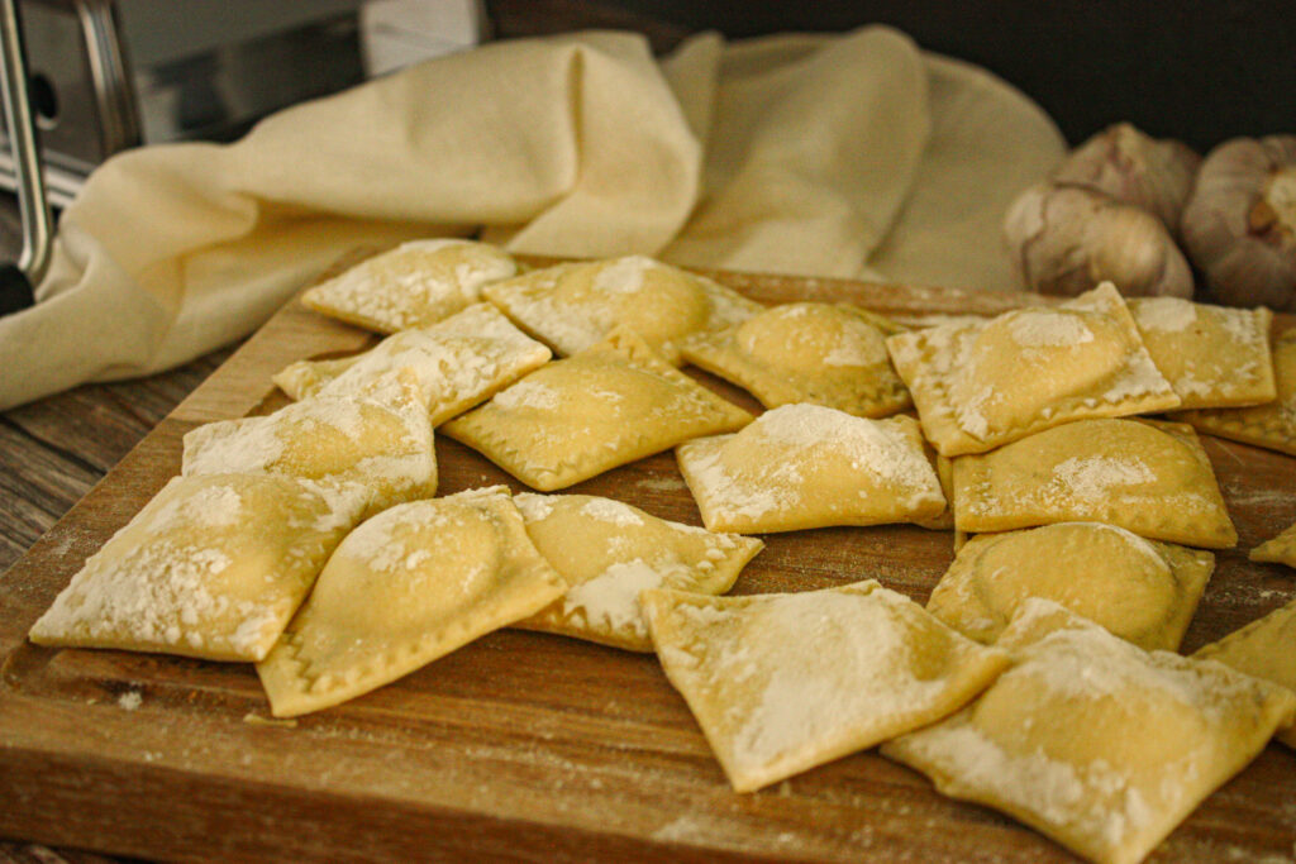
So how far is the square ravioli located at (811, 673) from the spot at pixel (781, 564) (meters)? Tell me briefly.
Around 0.048m.
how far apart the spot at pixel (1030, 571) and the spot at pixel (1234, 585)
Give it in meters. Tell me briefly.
0.048m
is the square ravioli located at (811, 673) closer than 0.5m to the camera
yes
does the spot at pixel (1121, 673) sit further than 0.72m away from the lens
no
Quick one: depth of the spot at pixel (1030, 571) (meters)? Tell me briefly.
Somewhere near 0.349m.
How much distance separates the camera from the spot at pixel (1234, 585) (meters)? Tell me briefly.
The camera is 0.364m from the spot at pixel (1234, 585).
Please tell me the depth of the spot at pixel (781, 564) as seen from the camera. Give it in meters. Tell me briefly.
The spot at pixel (781, 564) sits about 0.369m away.
